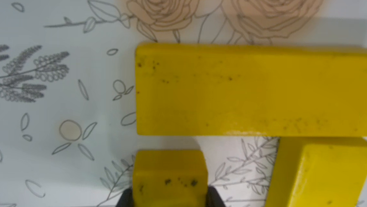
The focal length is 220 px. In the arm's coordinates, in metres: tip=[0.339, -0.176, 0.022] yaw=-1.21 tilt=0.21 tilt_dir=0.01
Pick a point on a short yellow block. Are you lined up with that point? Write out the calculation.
Short yellow block: at (316, 204)
Going straight down, the gripper lands at: (165, 198)
Error right in the picture ≈ 0.062 m
Error up in the picture ≈ 0.001 m
Picture right, in the arm's axes = (cos(yaw), sin(yaw)) = (cos(-1.21), sin(-1.21)) = (0.353, -0.936)
Picture up, in the arm's axes = (-sin(yaw), cos(yaw)) = (0.936, 0.353)
Move = error right × picture right + error up × picture up = 0.062 × (0.353, -0.936) + 0.001 × (0.936, 0.353) = (0.023, -0.058) m
New position = tip + move = (0.339, -0.176) + (0.023, -0.058) = (0.362, -0.234) m
Distance to move = √(0.023² + (-0.058)²) = 0.062 m
Lined up (within 0.02 m)? 0.062 ≥ 0.02, so no
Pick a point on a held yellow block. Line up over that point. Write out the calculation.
Held yellow block: at (168, 170)
Going straight down, the gripper lands at: (165, 198)
Error right in the picture ≈ 0.001 m
Error up in the picture ≈ 0.018 m
Picture right, in the arm's axes = (cos(yaw), sin(yaw)) = (cos(-1.21), sin(-1.21)) = (0.353, -0.936)
Picture up, in the arm's axes = (-sin(yaw), cos(yaw)) = (0.936, 0.353)
Move = error right × picture right + error up × picture up = 0.001 × (0.353, -0.936) + 0.018 × (0.936, 0.353) = (0.017, 0.005) m
New position = tip + move = (0.339, -0.176) + (0.017, 0.005) = (0.356, -0.171) m
Distance to move = √(0.017² + 0.005²) = 0.018 m
Lined up already (within 0.02 m)? 0.018 < 0.02, so yes
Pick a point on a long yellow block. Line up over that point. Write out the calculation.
Long yellow block: at (262, 90)
Going straight down, the gripper lands at: (165, 198)
Error right in the picture ≈ 0.033 m
Error up in the picture ≈ 0.048 m
Picture right, in the arm's axes = (cos(yaw), sin(yaw)) = (cos(-1.21), sin(-1.21)) = (0.353, -0.936)
Picture up, in the arm's axes = (-sin(yaw), cos(yaw)) = (0.936, 0.353)
Move = error right × picture right + error up × picture up = 0.033 × (0.353, -0.936) + 0.048 × (0.936, 0.353) = (0.057, -0.014) m
New position = tip + move = (0.339, -0.176) + (0.057, -0.014) = (0.396, -0.190) m
Distance to move = √(0.057² + (-0.014)²) = 0.059 m
Lined up already (within 0.02 m)? 0.059 ≥ 0.02, so no
